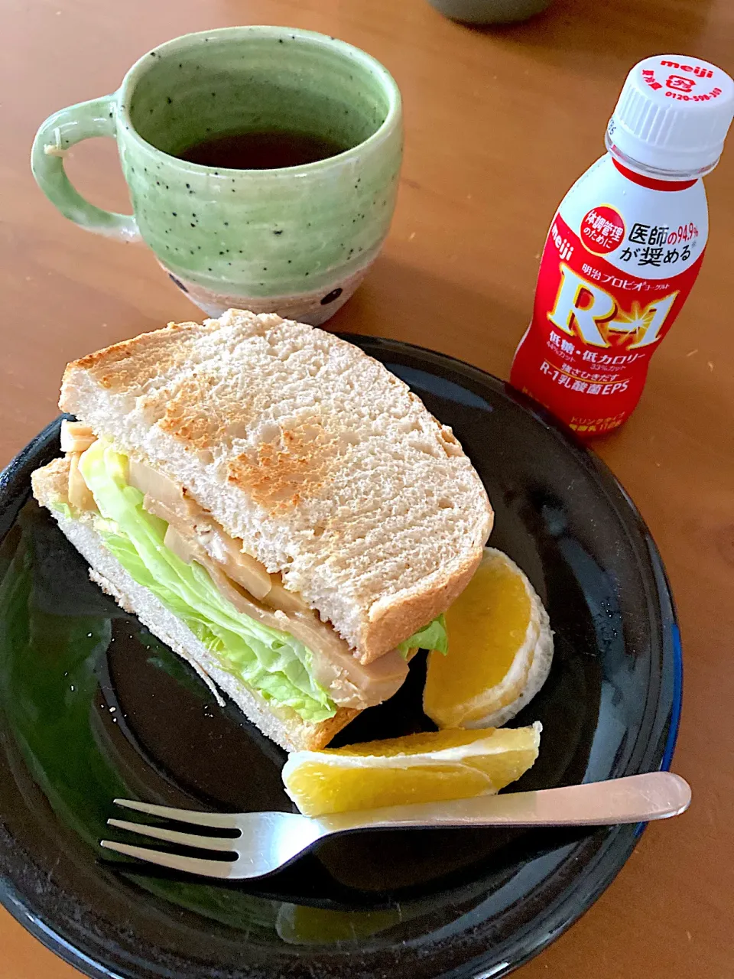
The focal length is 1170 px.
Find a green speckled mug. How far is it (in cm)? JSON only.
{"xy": [245, 209], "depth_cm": 33.2}
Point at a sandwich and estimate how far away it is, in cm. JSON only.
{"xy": [267, 513], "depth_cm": 31.4}
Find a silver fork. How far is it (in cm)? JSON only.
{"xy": [482, 811], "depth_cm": 29.0}
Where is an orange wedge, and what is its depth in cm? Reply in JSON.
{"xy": [410, 769], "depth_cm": 28.8}
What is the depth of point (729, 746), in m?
0.316
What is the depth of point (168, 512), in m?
0.331
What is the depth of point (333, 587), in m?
0.309
